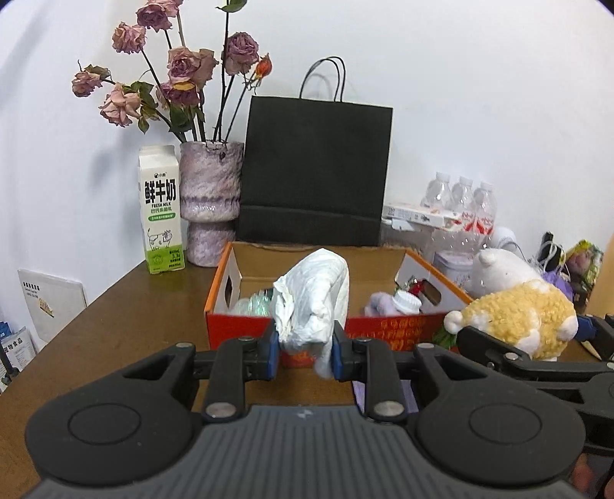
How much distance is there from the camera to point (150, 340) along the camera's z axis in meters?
0.31

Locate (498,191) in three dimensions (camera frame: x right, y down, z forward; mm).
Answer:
(479, -160, 582)

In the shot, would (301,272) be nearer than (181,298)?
Yes

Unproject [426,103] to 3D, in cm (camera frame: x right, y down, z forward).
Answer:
(26.5, -33.5, 52.4)

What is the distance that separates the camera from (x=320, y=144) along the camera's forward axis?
18.29 inches

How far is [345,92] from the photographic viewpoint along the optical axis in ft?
1.73

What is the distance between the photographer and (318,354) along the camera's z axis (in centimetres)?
11.8

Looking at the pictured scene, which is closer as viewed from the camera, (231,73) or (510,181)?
(231,73)

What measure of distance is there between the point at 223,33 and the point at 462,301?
69.4 cm

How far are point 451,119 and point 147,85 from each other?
63.6 cm

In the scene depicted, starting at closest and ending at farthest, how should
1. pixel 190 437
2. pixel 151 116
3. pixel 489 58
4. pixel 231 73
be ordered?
pixel 190 437 → pixel 231 73 → pixel 151 116 → pixel 489 58

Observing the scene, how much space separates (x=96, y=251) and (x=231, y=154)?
52.5 centimetres

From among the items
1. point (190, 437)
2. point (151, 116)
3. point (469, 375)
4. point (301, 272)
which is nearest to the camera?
point (190, 437)

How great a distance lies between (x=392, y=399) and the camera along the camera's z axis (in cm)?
6.3

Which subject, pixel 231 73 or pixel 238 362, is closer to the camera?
pixel 238 362

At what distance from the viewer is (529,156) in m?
0.54

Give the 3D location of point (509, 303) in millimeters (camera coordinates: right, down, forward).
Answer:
(122, 28, 138)

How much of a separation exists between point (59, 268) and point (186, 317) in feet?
2.33

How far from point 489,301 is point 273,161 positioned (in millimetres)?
414

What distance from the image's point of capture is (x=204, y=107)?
538 millimetres

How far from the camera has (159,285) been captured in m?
0.45

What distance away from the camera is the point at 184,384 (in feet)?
0.25

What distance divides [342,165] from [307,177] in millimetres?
65
